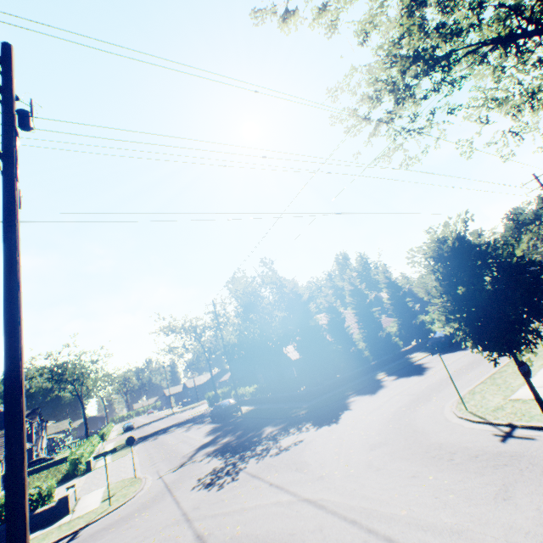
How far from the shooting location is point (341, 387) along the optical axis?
23.2 meters

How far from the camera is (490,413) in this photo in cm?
901

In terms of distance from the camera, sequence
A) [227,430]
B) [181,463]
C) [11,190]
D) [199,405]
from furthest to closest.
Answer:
[199,405]
[227,430]
[181,463]
[11,190]

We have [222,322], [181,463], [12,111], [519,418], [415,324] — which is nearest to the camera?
[12,111]

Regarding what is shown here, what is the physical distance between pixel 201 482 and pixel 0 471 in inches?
1327

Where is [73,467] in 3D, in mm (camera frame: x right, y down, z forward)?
(-17239, 17017, 23625)

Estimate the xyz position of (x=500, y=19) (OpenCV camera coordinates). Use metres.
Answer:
(10.15, -11.16, 12.05)

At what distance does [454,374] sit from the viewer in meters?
15.7

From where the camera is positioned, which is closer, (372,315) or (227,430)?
(227,430)

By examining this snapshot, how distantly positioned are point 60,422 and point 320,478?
9457cm

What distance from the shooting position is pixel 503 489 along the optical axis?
223 inches

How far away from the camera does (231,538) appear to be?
7.11 m

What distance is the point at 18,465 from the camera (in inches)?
133

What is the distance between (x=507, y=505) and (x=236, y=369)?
187 ft

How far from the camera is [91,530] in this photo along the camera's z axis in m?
10.7

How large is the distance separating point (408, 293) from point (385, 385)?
175 ft

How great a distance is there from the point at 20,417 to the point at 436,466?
9.14 metres

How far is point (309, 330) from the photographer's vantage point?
1017 inches

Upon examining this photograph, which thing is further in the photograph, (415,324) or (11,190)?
(415,324)

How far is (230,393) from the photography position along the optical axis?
162 ft

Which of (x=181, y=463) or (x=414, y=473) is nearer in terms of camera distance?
(x=414, y=473)

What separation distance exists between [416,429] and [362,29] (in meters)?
15.5

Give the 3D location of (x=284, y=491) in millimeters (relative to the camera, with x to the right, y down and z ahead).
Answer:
(418, 6994, 8625)
